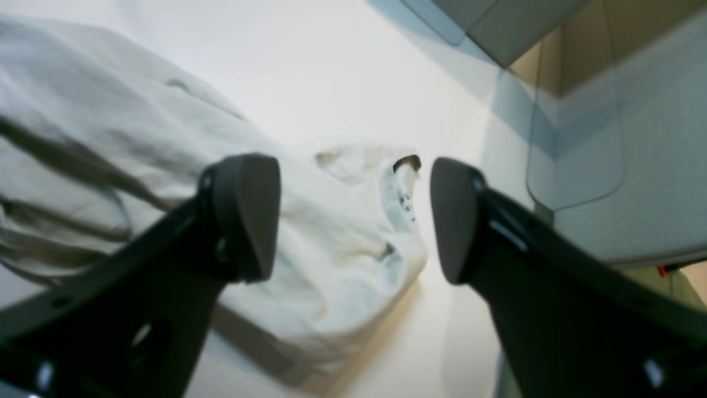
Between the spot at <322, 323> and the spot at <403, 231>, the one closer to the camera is the spot at <322, 323>.
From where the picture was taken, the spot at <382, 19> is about 47.0 centimeters away.
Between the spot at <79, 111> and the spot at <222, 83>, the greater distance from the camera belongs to the spot at <222, 83>.
